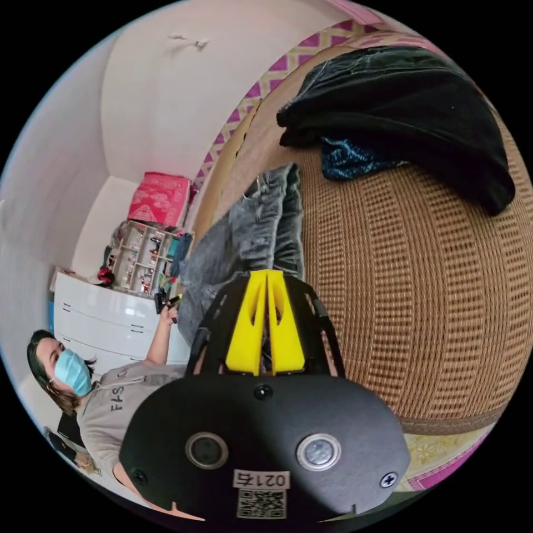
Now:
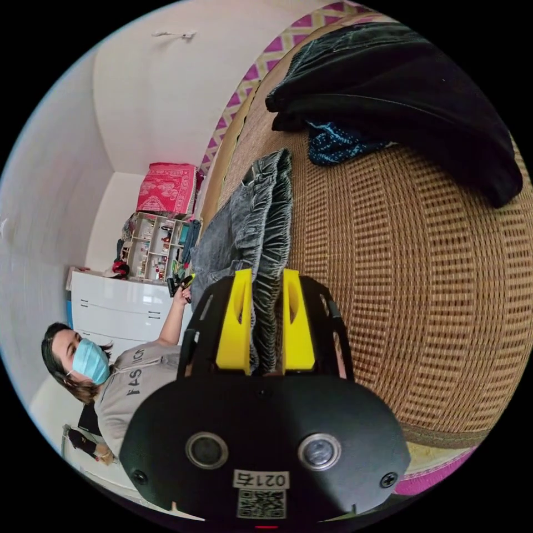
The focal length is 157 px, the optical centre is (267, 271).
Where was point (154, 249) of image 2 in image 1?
[141, 260]
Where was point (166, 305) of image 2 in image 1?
[150, 321]
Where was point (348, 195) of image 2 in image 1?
[363, 208]
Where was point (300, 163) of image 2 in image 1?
[309, 178]
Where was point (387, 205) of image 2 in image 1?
[401, 217]
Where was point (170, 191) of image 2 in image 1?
[163, 202]
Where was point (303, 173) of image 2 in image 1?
[313, 187]
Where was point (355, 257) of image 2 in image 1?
[374, 267]
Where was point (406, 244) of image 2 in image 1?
[421, 252]
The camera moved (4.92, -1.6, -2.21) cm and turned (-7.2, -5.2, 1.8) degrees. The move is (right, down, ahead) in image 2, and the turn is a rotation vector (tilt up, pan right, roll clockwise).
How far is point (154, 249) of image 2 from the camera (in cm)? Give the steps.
In image 1: (141, 260)
Lens distortion: too large to triangulate
Estimated depth ≈ 293.5 cm
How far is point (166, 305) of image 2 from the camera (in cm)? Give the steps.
In image 1: (150, 321)
Lens distortion: too large to triangulate
Estimated depth ≈ 249.9 cm
